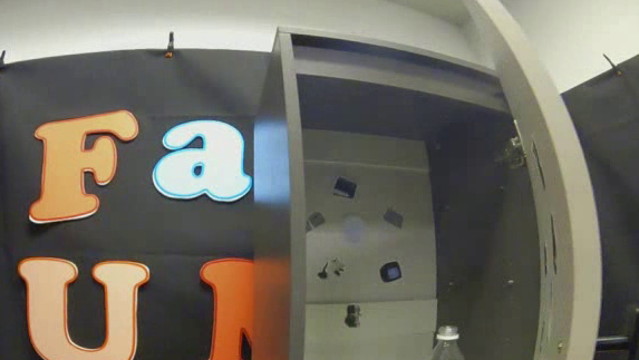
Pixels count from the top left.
**By what amount is point (234, 9) deeper than the cabinet at (375, 171)?**
Around 70.6 cm deeper.

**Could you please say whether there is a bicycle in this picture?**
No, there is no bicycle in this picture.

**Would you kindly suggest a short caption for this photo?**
Open grey cabinet beside colourful letters

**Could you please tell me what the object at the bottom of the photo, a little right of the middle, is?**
A clear plastic bottle

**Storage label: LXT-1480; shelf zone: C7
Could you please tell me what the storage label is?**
The storage label is LXT-1480.

**What distance separates point (191, 356) from the camera?**
It's roughly 60.8 cm from the lens.

**Distance between point (234, 9) and the cabinet at (375, 171) please**
Roughly 120.5 cm.

**depth from camera for point (50, 7)**
Somewhere near 123.0 cm.

